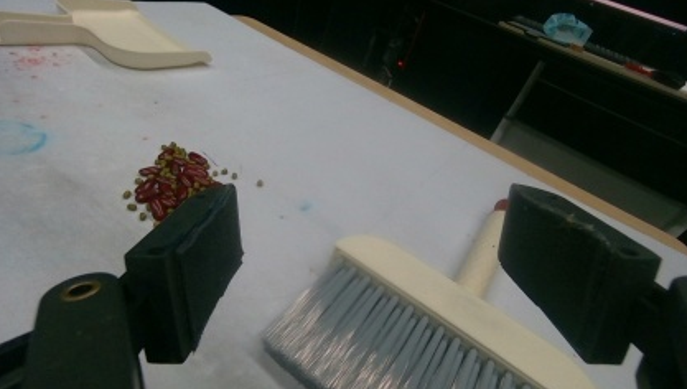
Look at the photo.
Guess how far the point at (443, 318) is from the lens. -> 19.4 cm.
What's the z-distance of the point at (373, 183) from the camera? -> 31.8 cm.
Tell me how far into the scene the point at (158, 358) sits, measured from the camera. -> 6.8 cm.
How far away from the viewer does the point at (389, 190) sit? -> 31.8 cm.
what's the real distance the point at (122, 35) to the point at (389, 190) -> 36.8 cm.
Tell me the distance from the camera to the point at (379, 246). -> 23.5 cm.
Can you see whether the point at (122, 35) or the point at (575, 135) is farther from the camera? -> The point at (575, 135).
